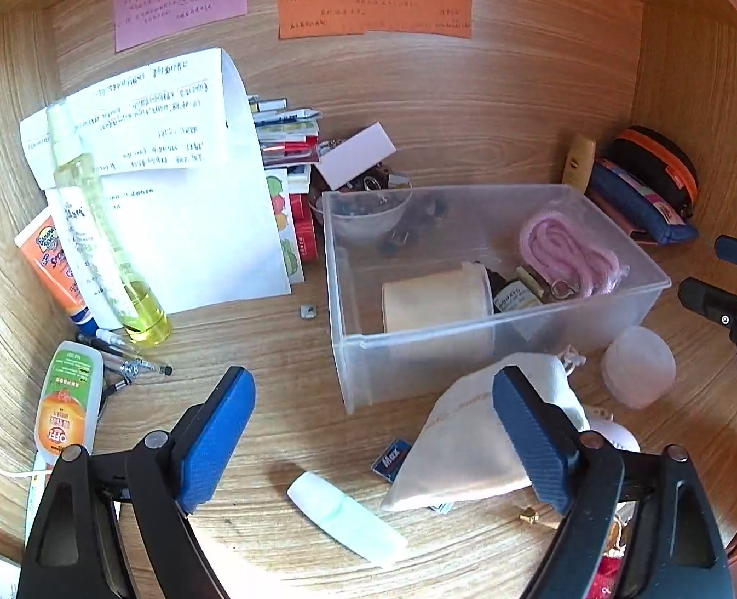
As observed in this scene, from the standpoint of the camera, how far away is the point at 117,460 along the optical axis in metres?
0.061

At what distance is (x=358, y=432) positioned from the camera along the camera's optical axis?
0.204 m

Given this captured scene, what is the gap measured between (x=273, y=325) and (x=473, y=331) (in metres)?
0.169

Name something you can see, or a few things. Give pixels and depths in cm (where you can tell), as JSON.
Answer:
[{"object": "pale round puff", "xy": [637, 367], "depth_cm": 18.4}, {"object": "white cloth pouch", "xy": [478, 446], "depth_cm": 12.3}, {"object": "flat repellent bottle", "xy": [65, 403]}, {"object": "cream jar", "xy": [437, 301], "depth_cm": 19.7}, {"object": "white tube", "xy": [347, 518], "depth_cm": 15.2}, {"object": "orange tube", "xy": [49, 260]}]

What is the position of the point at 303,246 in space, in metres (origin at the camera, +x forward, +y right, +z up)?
(0.295, -0.059, 0.047)

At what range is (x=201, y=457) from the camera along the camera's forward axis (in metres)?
0.071

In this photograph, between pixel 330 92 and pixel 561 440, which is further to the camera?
pixel 330 92

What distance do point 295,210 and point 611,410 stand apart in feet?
0.983

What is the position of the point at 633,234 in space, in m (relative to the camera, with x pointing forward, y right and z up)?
(0.331, 0.344, 0.078)

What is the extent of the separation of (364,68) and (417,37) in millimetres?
68

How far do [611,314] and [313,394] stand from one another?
8.53 inches

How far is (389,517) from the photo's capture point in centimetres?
16.2

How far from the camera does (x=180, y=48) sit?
22.5 centimetres

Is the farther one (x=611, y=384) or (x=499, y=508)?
(x=611, y=384)

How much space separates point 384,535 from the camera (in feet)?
0.486

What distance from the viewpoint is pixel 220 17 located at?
0.214m

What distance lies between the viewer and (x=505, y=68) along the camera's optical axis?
307mm

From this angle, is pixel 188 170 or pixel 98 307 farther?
pixel 98 307
